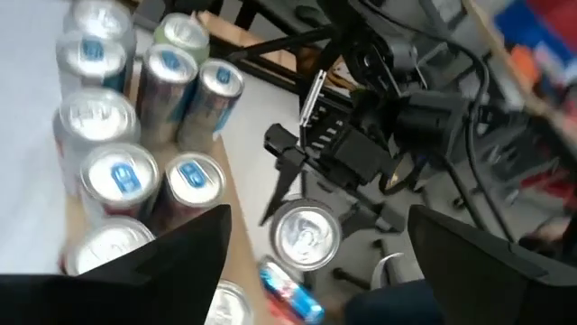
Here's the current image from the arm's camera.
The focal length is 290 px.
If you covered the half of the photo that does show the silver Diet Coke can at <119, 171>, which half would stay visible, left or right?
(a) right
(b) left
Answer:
a
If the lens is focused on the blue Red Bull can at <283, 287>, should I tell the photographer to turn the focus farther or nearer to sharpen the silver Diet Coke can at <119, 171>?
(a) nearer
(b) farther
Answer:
a
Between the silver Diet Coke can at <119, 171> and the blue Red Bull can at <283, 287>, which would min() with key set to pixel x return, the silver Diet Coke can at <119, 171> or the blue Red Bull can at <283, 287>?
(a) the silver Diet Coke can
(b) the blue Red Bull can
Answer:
a
